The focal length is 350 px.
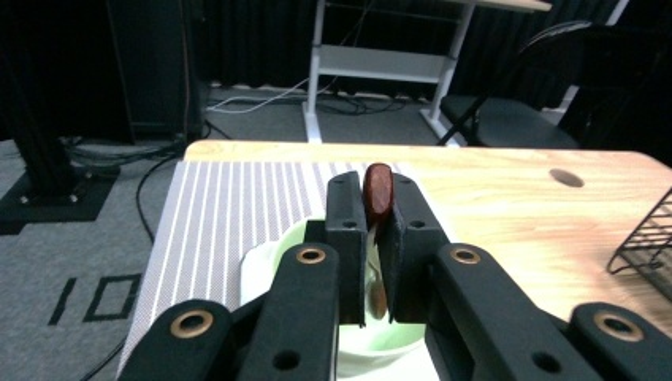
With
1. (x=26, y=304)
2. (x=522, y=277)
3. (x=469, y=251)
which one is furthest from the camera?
(x=26, y=304)

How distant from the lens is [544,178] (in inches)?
20.16

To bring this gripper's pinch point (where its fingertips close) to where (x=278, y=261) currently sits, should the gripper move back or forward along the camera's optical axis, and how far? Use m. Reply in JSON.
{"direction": "forward", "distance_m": 0.124}

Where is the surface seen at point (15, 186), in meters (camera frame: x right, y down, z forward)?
(-1.116, -0.016, 1.187)

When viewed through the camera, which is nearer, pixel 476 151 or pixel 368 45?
pixel 476 151

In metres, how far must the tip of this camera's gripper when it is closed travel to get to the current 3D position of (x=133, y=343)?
0.222

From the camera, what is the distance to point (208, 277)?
0.962ft

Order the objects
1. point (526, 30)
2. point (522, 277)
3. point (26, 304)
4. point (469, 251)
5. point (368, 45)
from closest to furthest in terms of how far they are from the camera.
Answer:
point (469, 251) → point (522, 277) → point (26, 304) → point (368, 45) → point (526, 30)

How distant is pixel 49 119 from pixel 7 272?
46.6 centimetres

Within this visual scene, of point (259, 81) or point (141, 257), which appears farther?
point (259, 81)

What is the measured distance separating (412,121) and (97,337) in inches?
71.06

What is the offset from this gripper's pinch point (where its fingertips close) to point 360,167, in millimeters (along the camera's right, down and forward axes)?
(23, -39, 353)

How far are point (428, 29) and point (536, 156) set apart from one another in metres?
1.626

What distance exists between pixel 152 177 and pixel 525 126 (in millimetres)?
1370

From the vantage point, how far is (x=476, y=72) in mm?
2201

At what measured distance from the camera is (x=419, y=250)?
3.09 inches

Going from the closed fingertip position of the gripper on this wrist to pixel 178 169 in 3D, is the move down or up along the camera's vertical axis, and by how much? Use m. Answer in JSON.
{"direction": "up", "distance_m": 0.034}

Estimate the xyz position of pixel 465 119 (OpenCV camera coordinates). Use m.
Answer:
(0.383, -0.212, 1.021)

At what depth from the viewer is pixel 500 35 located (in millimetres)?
2076

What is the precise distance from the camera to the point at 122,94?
4.274ft

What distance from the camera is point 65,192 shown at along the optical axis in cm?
116.9

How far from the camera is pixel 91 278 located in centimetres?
96.5

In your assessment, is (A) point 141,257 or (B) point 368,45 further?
(B) point 368,45

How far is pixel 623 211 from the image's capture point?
467mm

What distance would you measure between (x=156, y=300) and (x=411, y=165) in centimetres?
35.2

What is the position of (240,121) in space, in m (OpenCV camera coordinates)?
(-0.505, -0.366, 1.808)

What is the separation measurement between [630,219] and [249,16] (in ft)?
6.343
